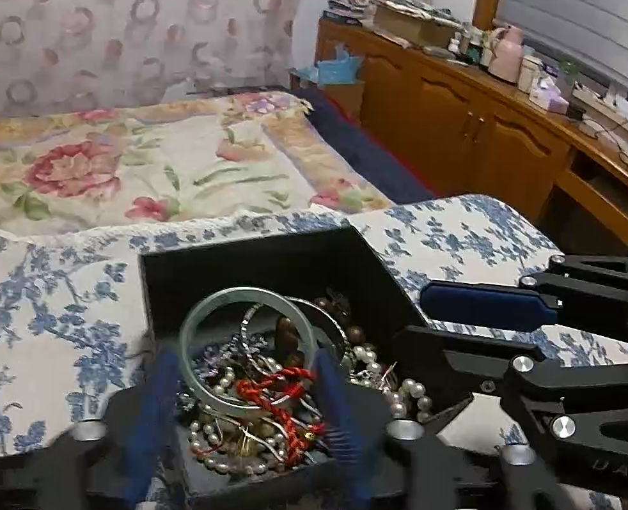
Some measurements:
If I'm looking through this camera, how far away is the black open box seen at (249, 264)? Answer in a sentence. That's 0.218 meters.
Tell me how far into the scene the wooden sideboard seen at (472, 117) sits, measured from the camera. Tell me briefly. Around 1.357 meters.
How far off is the flowered quilt seen at (121, 168) from whoever took this picture? Tell me briefly. About 0.851 meters from the camera.
